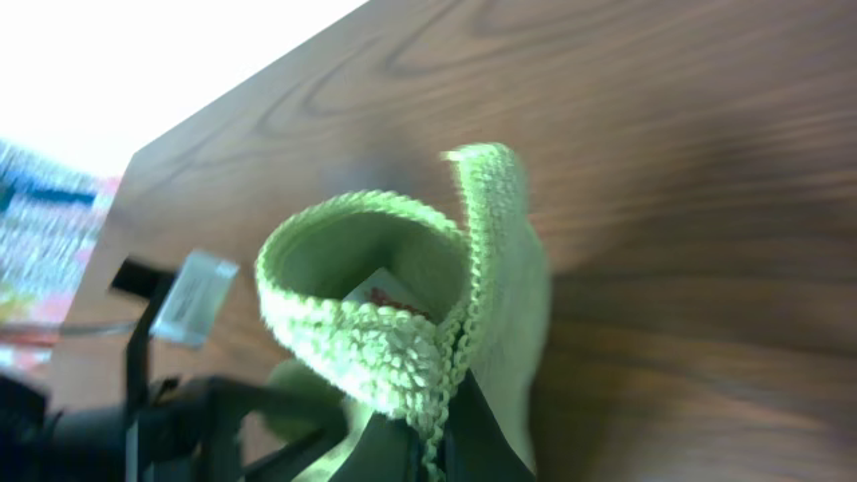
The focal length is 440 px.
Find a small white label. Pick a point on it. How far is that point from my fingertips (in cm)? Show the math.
Where the fingertips would meet: at (423, 398), depth: about 9.5 cm
Small white label: at (206, 273), depth: about 20.4 cm
Ahead = object depth - fingertip depth = 20.4 - 9.5 = 10.9 cm
Right of the fingertips: about -10.3 cm
Down from the fingertips: about -1.9 cm
Straight-line distance = sqrt(ahead^2 + right^2 + down^2) = sqrt(10.9^2 + (-10.3)^2 + (-1.9)^2) = 15.1 cm
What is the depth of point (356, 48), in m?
0.405
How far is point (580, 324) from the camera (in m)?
0.190
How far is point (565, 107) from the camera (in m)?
0.234
